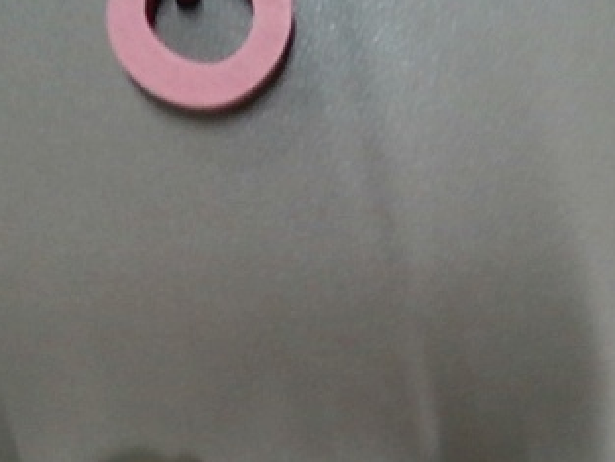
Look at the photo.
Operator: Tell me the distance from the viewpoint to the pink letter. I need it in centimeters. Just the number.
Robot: 14.3
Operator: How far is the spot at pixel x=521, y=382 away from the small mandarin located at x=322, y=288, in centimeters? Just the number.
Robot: No small mandarin in view
